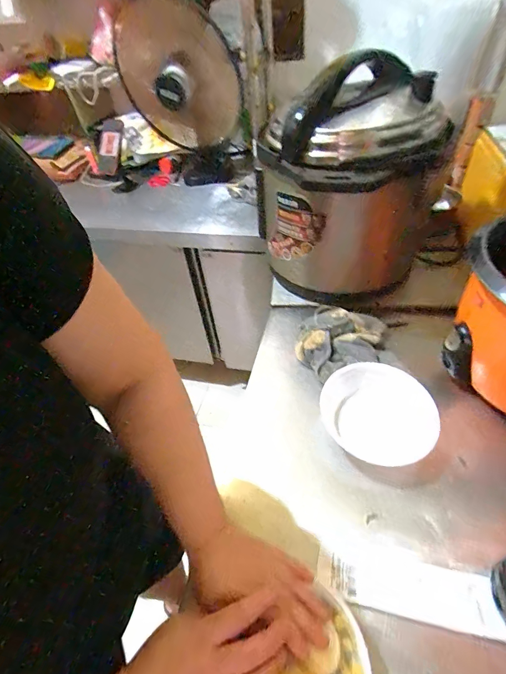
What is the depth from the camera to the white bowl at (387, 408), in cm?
52.7
